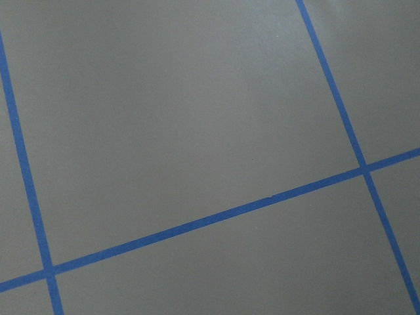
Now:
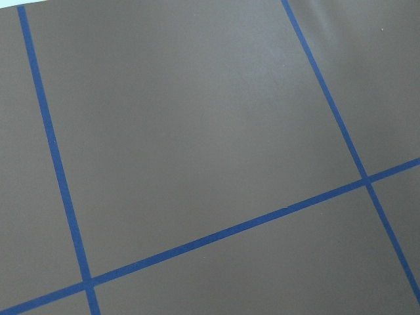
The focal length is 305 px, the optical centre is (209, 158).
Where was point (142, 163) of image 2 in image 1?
[112, 143]
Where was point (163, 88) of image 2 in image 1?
[139, 61]
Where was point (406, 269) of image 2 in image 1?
[402, 269]
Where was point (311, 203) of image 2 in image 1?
[299, 193]
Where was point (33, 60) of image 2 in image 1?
out of view
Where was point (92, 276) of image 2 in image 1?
[53, 264]
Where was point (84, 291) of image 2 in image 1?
[45, 280]
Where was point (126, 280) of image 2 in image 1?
[91, 270]
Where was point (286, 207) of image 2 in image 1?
[270, 197]
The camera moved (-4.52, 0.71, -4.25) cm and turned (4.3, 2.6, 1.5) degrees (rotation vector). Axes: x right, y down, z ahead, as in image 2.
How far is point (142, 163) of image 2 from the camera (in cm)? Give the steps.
Same point in image 1: (112, 143)
Lens distortion: small
Corrected for the turn = (112, 143) rotated by (-4.3, -2.6, -1.5) degrees = (97, 169)
Disparity in x = 97 - 142 = -45 px
Pixels from centre = 97 - 209 = -112 px
Depth = (focal length · move right - pixels from centre · move ahead) / disparity = (305 · (-4.52) - (-112) · (-4.25)) / (-45) = (-1378.6 - 476) / (-45) = -1854.6 / (-45) = 41.2 cm
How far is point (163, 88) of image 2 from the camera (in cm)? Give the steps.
Same point in image 1: (139, 61)
Lens distortion: small
Corrected for the turn = (139, 61) rotated by (-4.3, -2.6, -1.5) degrees = (124, 87)
Disparity in x = 124 - 163 = -39 px
Pixels from centre = 124 - 209 = -85 px
Depth = (focal length · move right - pixels from centre · move ahead) / disparity = (305 · (-4.52) - (-85) · (-4.25)) / (-39) = (-1378.6 - 361.25) / (-39) = -1739.85 / (-39) = 44.6 cm
